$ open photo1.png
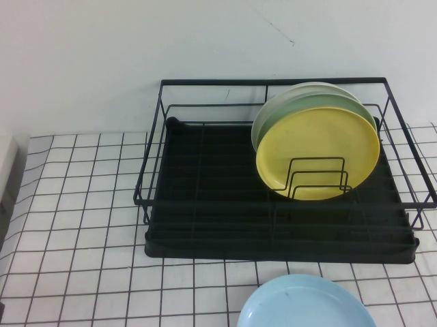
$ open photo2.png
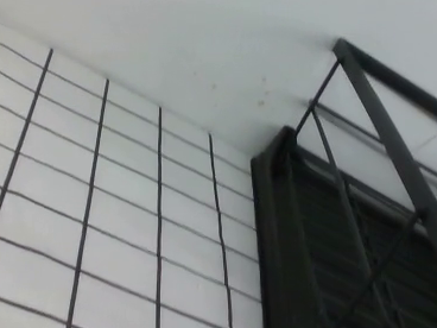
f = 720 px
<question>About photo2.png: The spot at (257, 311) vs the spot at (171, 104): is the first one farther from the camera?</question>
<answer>No.</answer>
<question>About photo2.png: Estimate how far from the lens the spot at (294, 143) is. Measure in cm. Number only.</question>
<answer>61.2</answer>
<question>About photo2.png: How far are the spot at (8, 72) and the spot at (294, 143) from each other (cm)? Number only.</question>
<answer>24.2</answer>
